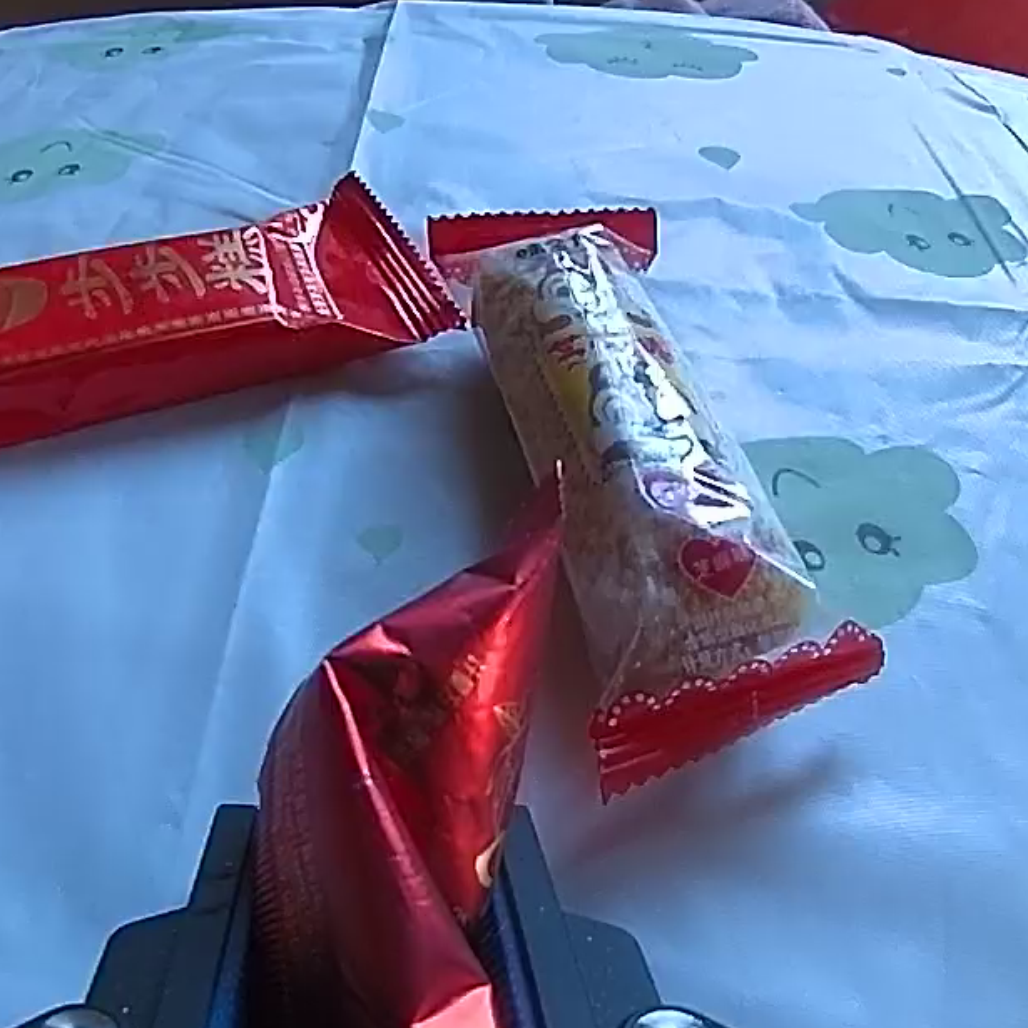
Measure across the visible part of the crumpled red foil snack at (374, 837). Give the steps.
Actual size ≈ 2.3 cm
Edges: (256, 831), (495, 844)
Apparent size = √((495 − 256)² + (844 − 831)²) = 239 px
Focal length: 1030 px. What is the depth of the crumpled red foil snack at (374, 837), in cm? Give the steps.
Distance = focal length × actual size ÷ apparent size = 1030 × 2.3 ÷ 239 = 9.9 cm
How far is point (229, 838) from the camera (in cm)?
10.7
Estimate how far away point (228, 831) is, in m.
0.11
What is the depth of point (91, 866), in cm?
12.7
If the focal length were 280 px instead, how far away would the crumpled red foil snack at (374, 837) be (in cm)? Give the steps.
Distance = focal length × actual size ÷ apparent size = 280 × 2.3 ÷ 239 = 2.7 cm
